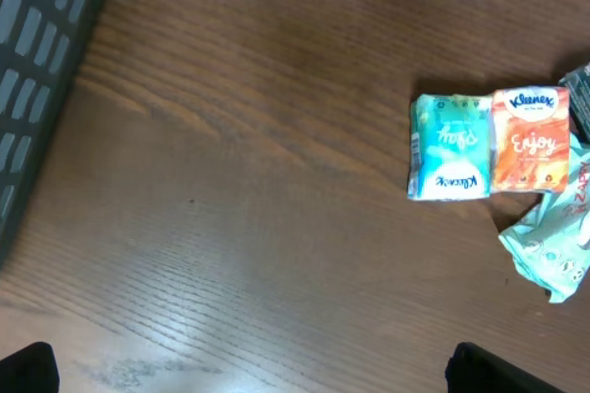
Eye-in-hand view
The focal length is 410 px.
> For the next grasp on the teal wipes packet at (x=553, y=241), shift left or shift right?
right
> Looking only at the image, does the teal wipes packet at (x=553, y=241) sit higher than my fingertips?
yes
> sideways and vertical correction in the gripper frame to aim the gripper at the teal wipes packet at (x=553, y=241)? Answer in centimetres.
right by 21.6 cm, down by 6.3 cm
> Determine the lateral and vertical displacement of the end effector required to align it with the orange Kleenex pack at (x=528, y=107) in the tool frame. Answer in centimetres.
right by 19.6 cm, up by 2.3 cm
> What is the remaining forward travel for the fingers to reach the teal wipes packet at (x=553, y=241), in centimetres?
about 17.9 cm
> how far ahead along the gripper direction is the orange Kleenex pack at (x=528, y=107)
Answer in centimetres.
about 21.8 cm
